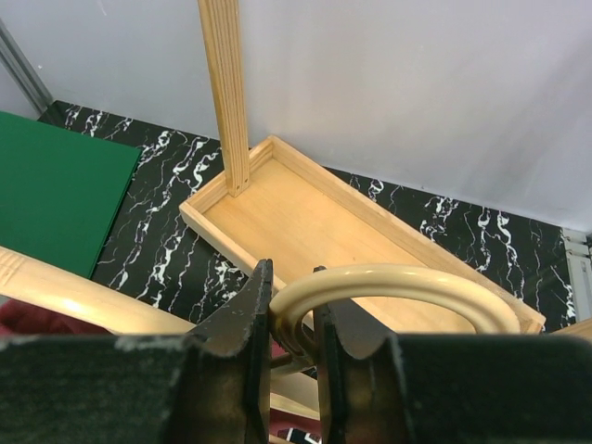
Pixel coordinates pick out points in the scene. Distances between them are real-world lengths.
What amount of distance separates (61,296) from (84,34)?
2.245 feet

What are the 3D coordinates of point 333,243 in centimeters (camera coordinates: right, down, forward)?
(6.7, 3.8, 65.0)

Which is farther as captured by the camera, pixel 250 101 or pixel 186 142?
pixel 186 142

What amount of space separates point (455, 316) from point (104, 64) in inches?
30.27

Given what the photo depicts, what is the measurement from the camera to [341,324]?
85 mm

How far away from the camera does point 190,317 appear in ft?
1.87

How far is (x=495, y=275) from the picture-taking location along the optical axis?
64.3 cm

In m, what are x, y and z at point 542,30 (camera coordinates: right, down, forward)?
(0.303, -0.236, 0.442)

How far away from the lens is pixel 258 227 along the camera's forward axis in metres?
0.66

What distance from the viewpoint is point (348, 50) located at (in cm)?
53.0

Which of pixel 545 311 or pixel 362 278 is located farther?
pixel 545 311

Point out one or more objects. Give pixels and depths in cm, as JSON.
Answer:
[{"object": "wooden base tray", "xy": [305, 222], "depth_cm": 66.9}]

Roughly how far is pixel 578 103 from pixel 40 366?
660 mm

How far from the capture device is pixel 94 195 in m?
0.66

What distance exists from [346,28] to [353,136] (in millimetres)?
202

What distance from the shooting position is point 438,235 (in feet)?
2.23

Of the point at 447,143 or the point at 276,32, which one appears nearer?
the point at 276,32

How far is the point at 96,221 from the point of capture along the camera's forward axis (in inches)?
24.97
